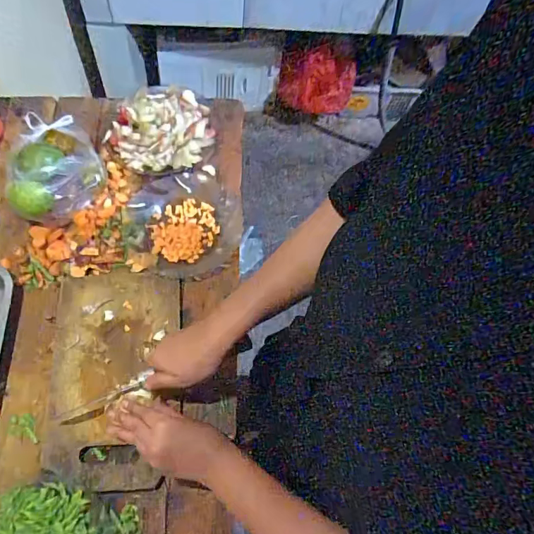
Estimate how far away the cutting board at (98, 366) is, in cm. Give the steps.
Opposite edges: (123, 270), (99, 492)
Actual span ≈ 30.8 cm
Apparent span = √((123 - 99)² + (492 - 270)²) = 223 px
Focal length ≈ 430 px
Depth = focal length × actual span / apparent span = 430 × 30.8 / 223 = 59.4 cm
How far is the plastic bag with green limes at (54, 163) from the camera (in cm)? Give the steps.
Opposite edges: (65, 114), (64, 222)
Actual span ≈ 17.0 cm
Apparent span = √((65 - 64)² + (222 - 114)²) = 108 px
Depth = focal length × actual span / apparent span = 430 × 17.0 / 108 = 67.7 cm
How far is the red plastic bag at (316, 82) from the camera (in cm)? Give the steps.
Opposite edges: (278, 77), (356, 77)
Actual span ≈ 28.6 cm
Apparent span = 356 - 278 = 78 px
Depth = focal length × actual span / apparent span = 430 × 28.6 / 78 = 157.7 cm
